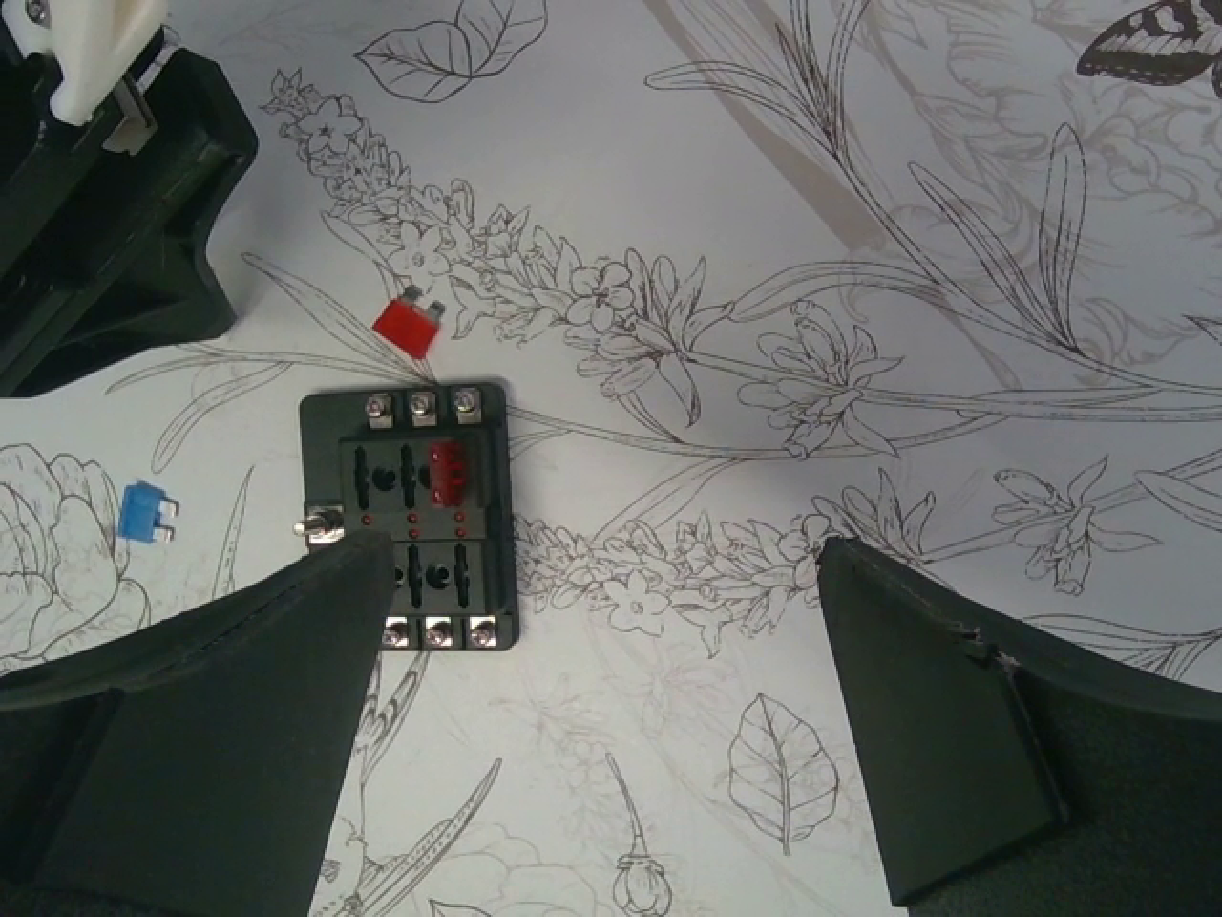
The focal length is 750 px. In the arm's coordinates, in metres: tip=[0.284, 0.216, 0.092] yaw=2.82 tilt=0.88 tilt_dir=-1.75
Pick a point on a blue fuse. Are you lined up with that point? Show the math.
Blue fuse: pixel (146, 507)
Spot straight below the gripper: (646, 519)
Offset right in the image ≈ -0.179 m
Offset up in the image ≈ 0.002 m
Image right, in the arm's axes = (cos(yaw), sin(yaw)) = (cos(2.82), sin(2.82)) = (-0.949, 0.316)
Image up, in the arm's axes = (-sin(yaw), cos(yaw)) = (-0.316, -0.949)
Move = offset right * image right + offset up * image up = -0.179 * (-0.949, 0.316) + 0.002 * (-0.316, -0.949) = (0.169, -0.058) m
Target = tip + move = (0.284, 0.216) + (0.169, -0.058) = (0.453, 0.158) m
Distance to move = sqrt(0.169^2 + (-0.058)^2) = 0.179 m
Lined up (within 0.02 m)? 0.179 >= 0.02, so no
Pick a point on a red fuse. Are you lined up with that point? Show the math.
Red fuse: pixel (409, 325)
Spot straight below the gripper: (646, 519)
Offset right in the image ≈ -0.077 m
Offset up in the image ≈ 0.062 m
Image right, in the arm's axes = (cos(yaw), sin(yaw)) = (cos(2.82), sin(2.82)) = (-0.949, 0.316)
Image up, in the arm's axes = (-sin(yaw), cos(yaw)) = (-0.316, -0.949)
Move = offset right * image right + offset up * image up = -0.077 * (-0.949, 0.316) + 0.062 * (-0.316, -0.949) = (0.053, -0.083) m
Target = tip + move = (0.284, 0.216) + (0.053, -0.083) = (0.337, 0.133) m
Distance to move = sqrt(0.053^2 + (-0.083)^2) = 0.098 m
Lined up (within 0.02 m)? 0.098 >= 0.02, so no
